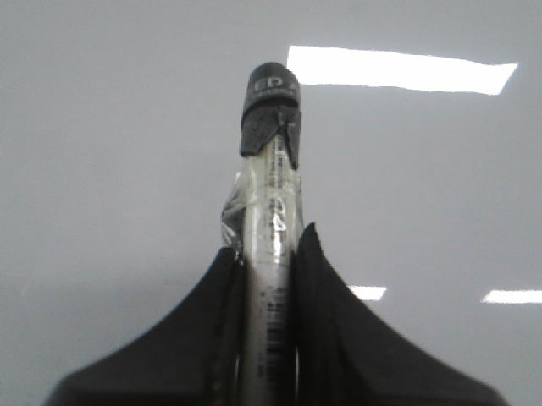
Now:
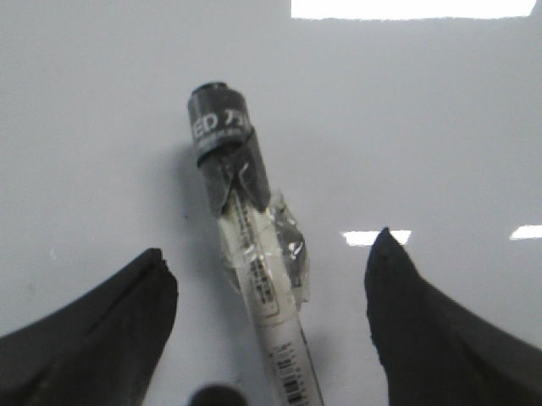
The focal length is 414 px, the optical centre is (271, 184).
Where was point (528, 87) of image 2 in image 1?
[413, 263]
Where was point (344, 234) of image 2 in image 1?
hidden
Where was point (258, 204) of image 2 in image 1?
moved
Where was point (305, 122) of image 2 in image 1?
hidden
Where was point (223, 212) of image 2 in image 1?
moved
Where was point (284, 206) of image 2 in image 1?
moved
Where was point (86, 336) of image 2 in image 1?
on the gripper
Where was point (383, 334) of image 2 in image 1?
on the gripper
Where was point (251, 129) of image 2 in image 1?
moved
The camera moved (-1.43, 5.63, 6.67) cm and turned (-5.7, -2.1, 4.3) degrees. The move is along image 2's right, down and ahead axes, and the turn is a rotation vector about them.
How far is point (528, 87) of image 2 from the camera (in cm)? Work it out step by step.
Match in image 1: (413, 263)
Lens distortion: small
Without the rotation = (413, 263) rotated by (5.7, 2.1, -4.3) degrees = (432, 210)
Disparity in y = 210 - 87 = 123 px
Pixels from centre = 210 - 184 = 26 px
Depth = (focal length * move down - pixels from centre * move ahead) / disparity = (414 * 5.63 - 26 * 6.67) / 123 = (2330.82 - 173.42) / 123 = 2157.4 / 123 = 17.5 cm
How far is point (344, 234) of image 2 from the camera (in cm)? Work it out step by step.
Match in image 1: hidden, so can't triangulate
Estimated depth ~ 16.1 cm
